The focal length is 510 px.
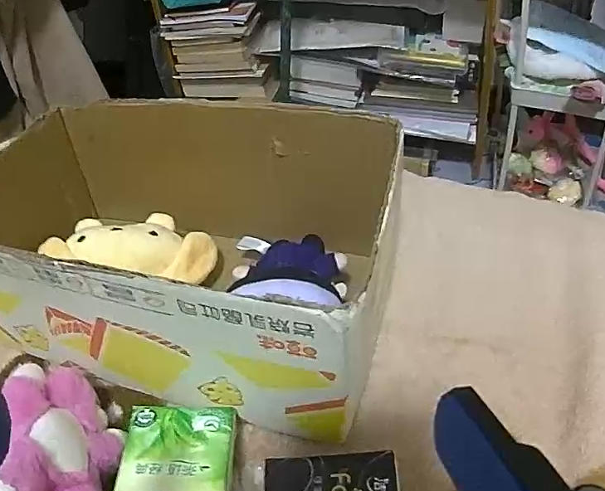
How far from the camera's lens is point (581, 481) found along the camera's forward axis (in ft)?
0.736

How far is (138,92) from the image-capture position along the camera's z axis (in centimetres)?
117.7

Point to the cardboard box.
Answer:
[156,341]

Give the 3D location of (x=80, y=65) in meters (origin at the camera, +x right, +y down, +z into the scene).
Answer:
(-0.469, -0.396, 0.986)

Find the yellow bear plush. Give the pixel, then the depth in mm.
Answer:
(134, 245), 307 mm

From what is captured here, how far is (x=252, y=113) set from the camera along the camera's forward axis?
0.300m

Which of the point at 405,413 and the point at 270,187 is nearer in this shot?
the point at 405,413

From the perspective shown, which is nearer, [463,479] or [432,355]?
[463,479]

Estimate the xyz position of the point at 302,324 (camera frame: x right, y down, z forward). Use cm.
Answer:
(0.0, 2.9, 18.7)

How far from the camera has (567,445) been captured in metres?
0.242

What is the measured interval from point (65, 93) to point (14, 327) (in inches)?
36.32

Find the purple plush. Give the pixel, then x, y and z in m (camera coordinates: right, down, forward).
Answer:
(295, 266), at (-0.004, 0.012, 0.293)

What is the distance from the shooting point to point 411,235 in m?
0.375

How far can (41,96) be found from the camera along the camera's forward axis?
1027mm

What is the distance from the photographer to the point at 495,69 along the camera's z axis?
89.9 cm

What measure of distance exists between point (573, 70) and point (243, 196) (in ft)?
2.165

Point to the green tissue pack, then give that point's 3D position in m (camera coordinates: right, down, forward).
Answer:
(175, 478), at (-0.054, 0.105, 0.207)

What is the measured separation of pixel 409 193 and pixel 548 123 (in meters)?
0.781

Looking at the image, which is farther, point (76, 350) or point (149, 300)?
point (76, 350)

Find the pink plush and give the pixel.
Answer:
(59,440)

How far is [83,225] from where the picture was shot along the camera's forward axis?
13.05 inches

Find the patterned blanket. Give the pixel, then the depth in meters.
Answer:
(598, 357), 0.281 meters

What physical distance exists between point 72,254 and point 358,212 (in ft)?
0.605
